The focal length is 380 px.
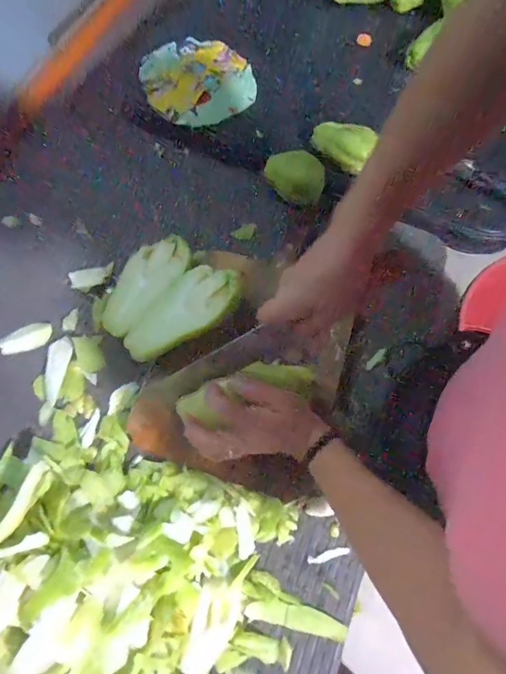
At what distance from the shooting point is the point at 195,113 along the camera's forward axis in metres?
0.67

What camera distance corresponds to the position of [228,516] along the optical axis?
1.478 feet

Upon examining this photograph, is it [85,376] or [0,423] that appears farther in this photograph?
[0,423]

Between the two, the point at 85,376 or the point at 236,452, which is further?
the point at 85,376

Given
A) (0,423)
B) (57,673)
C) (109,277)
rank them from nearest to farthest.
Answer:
(57,673)
(109,277)
(0,423)

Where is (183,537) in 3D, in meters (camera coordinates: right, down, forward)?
(-0.076, 0.221, 0.422)

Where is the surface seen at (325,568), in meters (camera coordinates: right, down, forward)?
(0.084, 0.266, 0.441)

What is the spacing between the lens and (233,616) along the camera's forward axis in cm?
41.6

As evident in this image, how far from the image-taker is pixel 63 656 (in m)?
0.38

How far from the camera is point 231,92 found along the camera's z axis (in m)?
0.69

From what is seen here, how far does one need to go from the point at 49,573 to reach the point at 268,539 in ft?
0.77

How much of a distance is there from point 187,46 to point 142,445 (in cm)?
73.4

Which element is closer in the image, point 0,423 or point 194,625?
point 194,625

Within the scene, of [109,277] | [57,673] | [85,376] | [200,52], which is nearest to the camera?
[57,673]

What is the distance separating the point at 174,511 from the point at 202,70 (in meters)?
0.75

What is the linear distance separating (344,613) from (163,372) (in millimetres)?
340

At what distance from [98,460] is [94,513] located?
63 millimetres

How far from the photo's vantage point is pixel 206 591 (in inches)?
16.43

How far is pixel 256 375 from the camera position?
16.02 inches

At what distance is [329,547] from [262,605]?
96mm

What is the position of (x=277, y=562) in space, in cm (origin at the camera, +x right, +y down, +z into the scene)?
(2.9, 26.2, 44.6)

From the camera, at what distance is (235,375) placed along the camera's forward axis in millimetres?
403

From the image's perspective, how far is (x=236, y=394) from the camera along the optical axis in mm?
398
